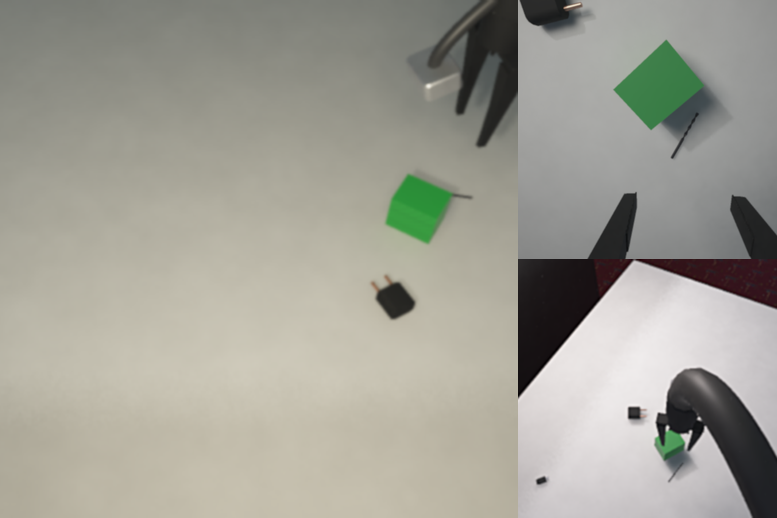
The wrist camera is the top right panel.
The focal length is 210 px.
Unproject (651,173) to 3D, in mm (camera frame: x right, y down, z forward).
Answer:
(6, 53, 256)

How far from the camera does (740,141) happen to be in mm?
233

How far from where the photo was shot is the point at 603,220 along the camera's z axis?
28.2 centimetres

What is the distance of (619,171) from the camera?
10.16 inches

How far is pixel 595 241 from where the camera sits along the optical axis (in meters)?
0.294

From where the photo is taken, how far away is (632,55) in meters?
0.216

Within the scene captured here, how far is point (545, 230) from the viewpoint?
0.968 ft

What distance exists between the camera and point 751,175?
24.5cm

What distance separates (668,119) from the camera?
23.3 centimetres

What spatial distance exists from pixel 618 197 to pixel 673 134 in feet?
0.349

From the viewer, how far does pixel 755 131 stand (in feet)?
0.749

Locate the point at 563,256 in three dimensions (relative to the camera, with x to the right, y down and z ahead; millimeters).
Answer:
(-115, 176, 307)

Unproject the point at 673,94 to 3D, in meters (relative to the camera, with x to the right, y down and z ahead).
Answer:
(0.022, -0.029, 0.175)
